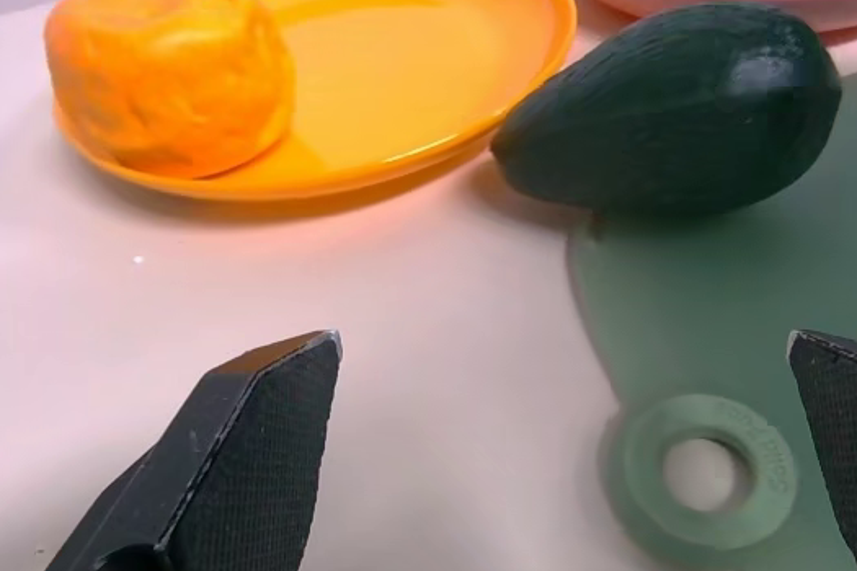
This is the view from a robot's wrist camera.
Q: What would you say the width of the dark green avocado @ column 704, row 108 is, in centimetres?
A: Probably around 5.1 cm.
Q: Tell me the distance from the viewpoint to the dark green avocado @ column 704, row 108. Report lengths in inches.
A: Depth: 6.0 in.
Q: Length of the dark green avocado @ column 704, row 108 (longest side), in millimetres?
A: Around 83 mm long.
